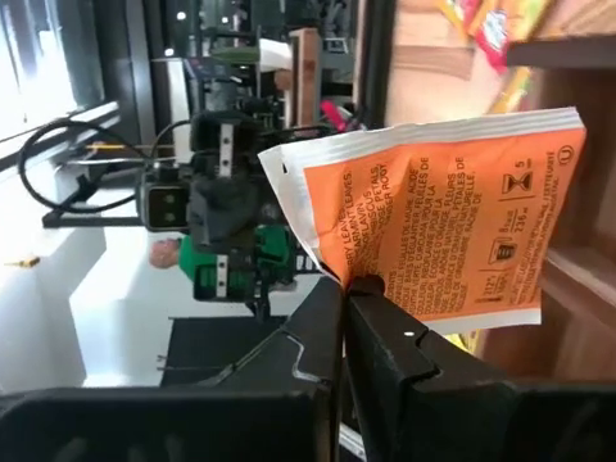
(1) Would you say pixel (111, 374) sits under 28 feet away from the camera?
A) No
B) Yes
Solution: B
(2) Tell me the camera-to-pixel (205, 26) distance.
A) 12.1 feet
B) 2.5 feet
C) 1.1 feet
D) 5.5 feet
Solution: A
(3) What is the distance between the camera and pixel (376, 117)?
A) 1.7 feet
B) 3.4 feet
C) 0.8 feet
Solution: A
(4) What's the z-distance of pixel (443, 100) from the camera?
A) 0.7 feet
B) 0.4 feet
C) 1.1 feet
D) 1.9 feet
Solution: C
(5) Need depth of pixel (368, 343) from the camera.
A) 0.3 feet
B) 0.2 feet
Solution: A
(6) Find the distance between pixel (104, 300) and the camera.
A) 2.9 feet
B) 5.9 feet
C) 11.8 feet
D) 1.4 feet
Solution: C
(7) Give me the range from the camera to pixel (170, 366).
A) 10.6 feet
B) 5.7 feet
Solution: A
